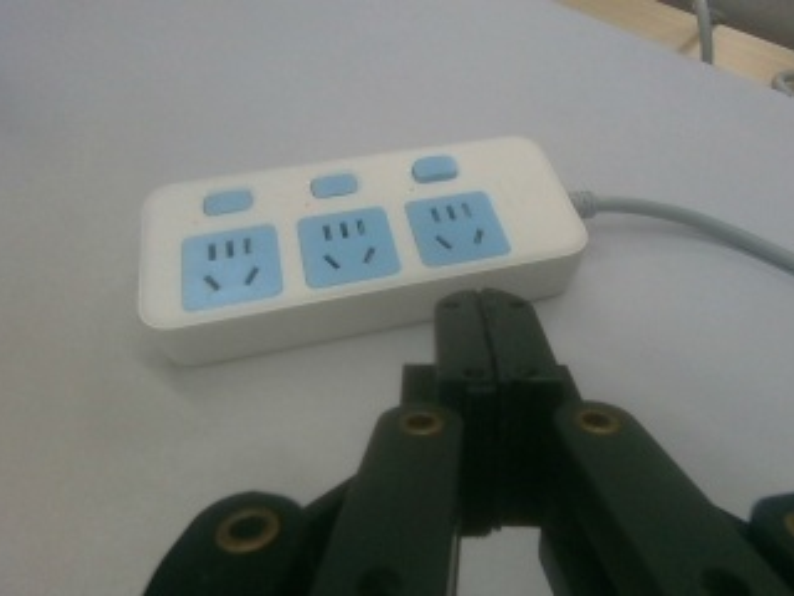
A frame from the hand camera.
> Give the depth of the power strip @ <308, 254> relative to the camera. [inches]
The power strip @ <308, 254> sits about 7.8 inches away.
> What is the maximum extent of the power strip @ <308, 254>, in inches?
Around 6.5 inches long.
